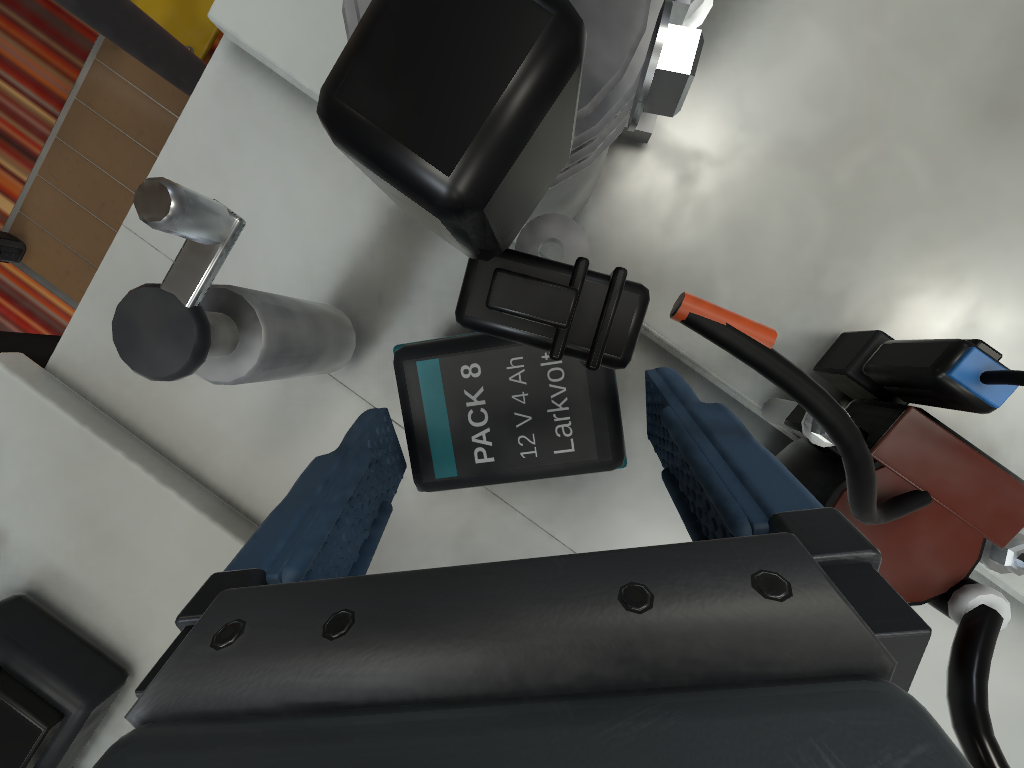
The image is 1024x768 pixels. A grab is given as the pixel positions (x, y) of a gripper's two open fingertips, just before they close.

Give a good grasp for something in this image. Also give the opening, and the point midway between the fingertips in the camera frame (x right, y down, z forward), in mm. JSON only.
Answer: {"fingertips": [[125, 261], [301, 359]], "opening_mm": 60, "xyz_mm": [-88, -22, 118]}

